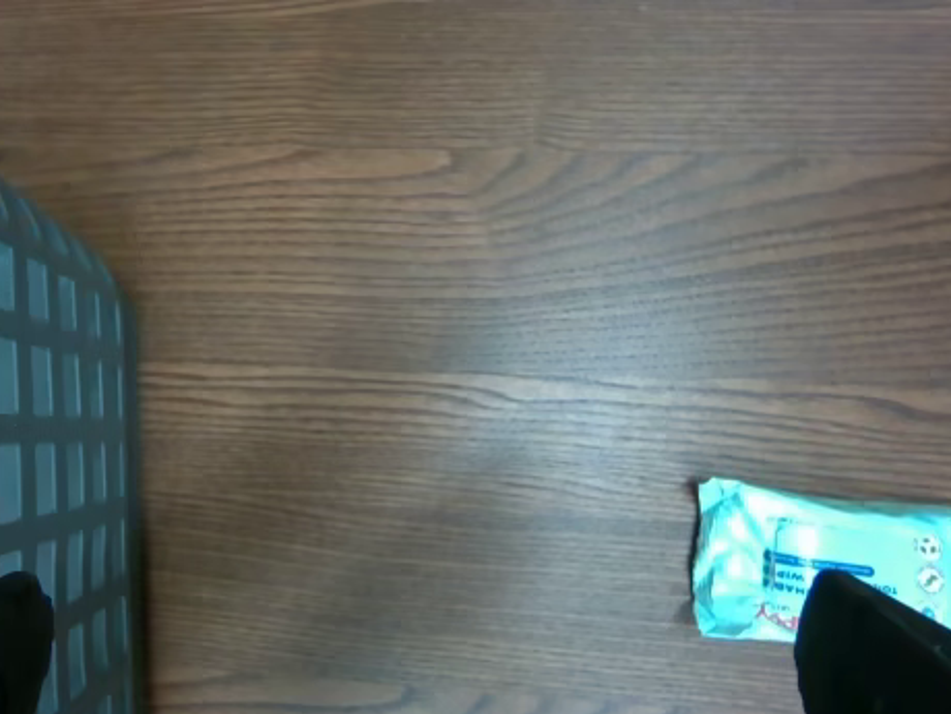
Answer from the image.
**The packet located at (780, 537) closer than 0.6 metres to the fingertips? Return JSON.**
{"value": true}

